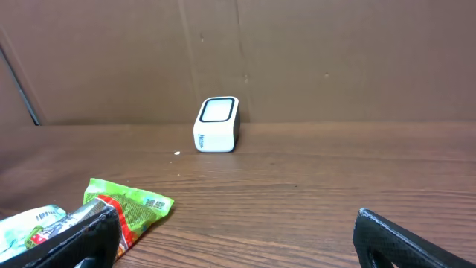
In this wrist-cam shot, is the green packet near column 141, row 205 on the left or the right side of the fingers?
Left
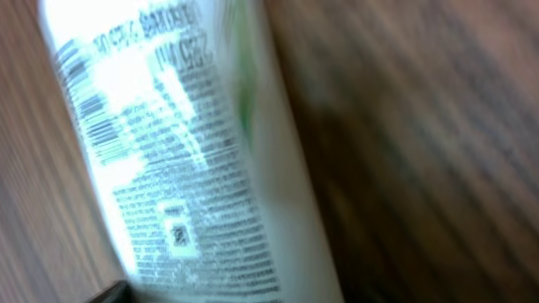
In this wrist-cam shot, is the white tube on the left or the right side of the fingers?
Left
